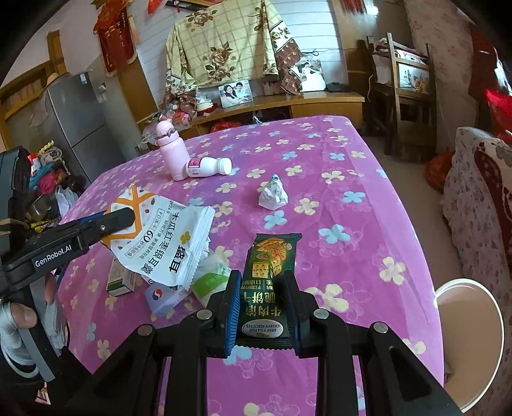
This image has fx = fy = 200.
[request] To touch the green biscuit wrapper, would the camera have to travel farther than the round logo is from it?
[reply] no
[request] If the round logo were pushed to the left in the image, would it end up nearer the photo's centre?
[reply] no
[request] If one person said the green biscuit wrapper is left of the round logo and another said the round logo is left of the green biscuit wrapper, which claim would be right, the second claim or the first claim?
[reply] the second claim
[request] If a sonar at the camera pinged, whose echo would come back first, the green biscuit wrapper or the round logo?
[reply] the green biscuit wrapper
